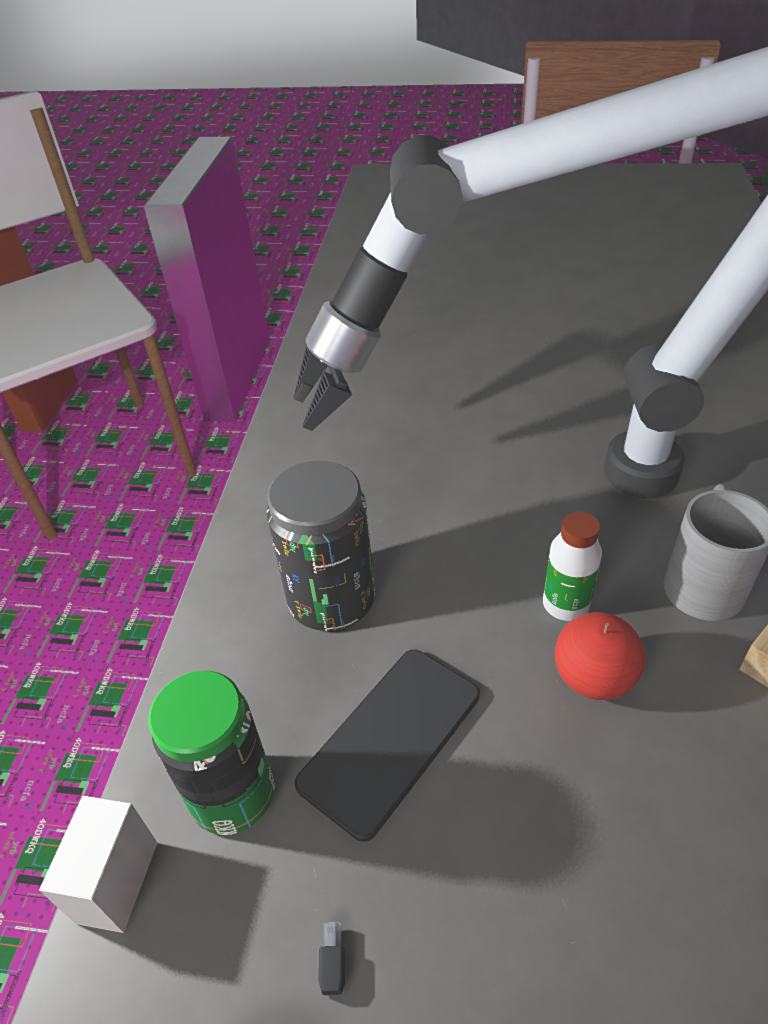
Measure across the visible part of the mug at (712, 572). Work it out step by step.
Actual span ~ 11.6 cm
Edges: (698, 618), (739, 493)
Span in the image = sqrt((739 - 698)**2 + (618 - 493)**2) = 132 px
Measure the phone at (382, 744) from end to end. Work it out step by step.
Actual span ~ 15.7 cm
Edges: (327, 816), (443, 665)
Span in the image = sqrt((443 - 327)**2 + (816 - 665)**2) = 190 px
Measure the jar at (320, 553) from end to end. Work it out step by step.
Actual span ~ 15.5 cm
Edges: (311, 461), (328, 630)
Span in the image = sqrt((328 - 311)**2 + (630 - 461)**2) = 170 px
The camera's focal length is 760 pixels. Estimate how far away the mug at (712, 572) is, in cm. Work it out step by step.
Depth = focal length * actual span / span in the image = 760 * 11.6 / 132 = 66.8 cm
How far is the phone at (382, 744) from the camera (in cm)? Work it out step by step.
Depth = focal length * actual span / span in the image = 760 * 15.7 / 190 = 62.8 cm
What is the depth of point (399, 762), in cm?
59.7
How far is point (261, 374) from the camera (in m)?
2.354
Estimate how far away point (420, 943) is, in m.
0.514
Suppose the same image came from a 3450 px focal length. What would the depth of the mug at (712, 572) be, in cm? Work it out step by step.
Depth = focal length * actual span / span in the image = 3450 * 11.6 / 132 = 303.2 cm
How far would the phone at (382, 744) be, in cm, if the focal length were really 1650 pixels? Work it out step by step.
Depth = focal length * actual span / span in the image = 1650 * 15.7 / 190 = 136.3 cm
